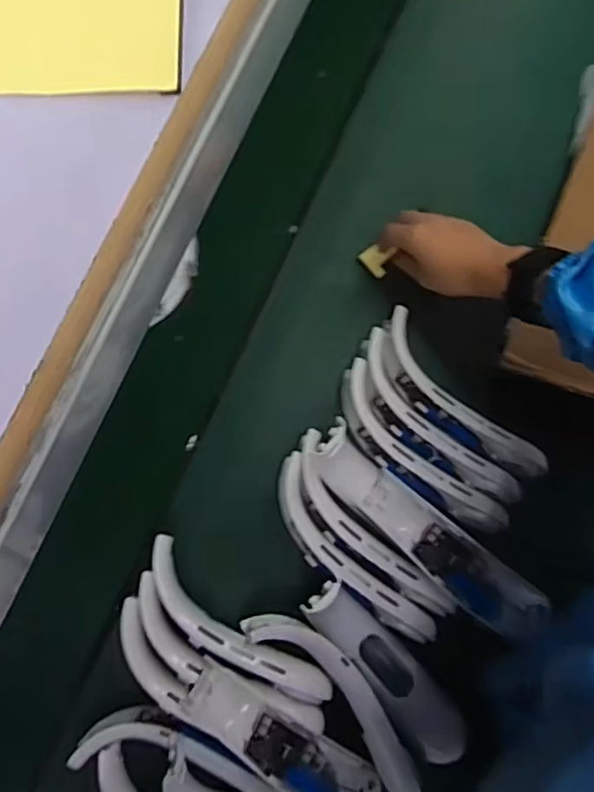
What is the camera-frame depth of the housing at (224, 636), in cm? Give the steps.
Opposite edges: (153, 542), (330, 699)
Physical size across the view ≈ 20.6 cm
Size in the image = √((330 - 153)² + (699 - 542)²) = 237 px
Focal length ≈ 610 px
Distance from the camera = focal length · physical size / size in the image = 610 · 20.6 / 237 = 53.0 cm
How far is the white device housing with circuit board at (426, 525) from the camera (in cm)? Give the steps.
Opposite edges: (316, 446), (535, 630)
Physical size across the view ≈ 25.2 cm
Size in the image = √((535 - 316)² + (630 - 446)²) = 286 px
Distance from the camera = focal length · physical size / size in the image = 610 · 25.2 / 286 = 53.7 cm
